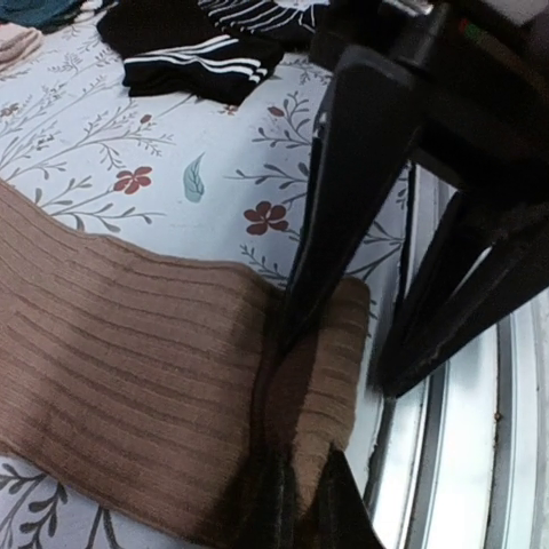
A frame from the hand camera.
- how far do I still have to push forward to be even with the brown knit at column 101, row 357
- 1.8 cm
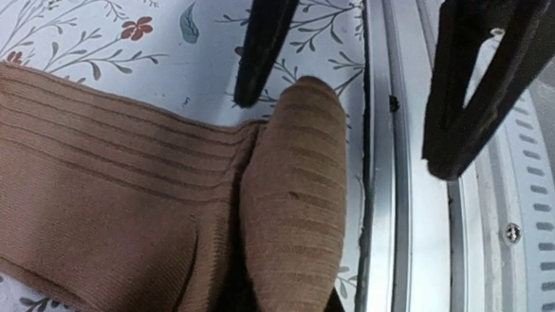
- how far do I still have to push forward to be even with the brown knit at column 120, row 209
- 1.2 cm
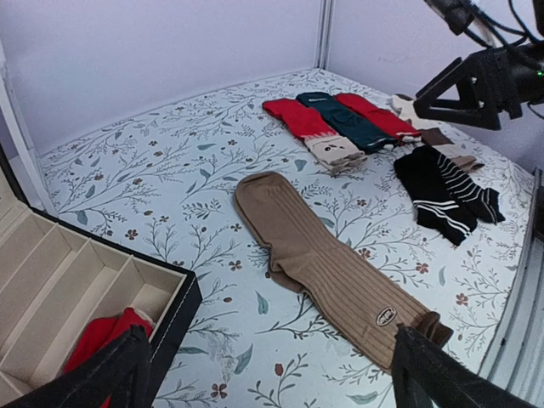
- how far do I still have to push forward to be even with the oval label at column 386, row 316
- 11.5 cm
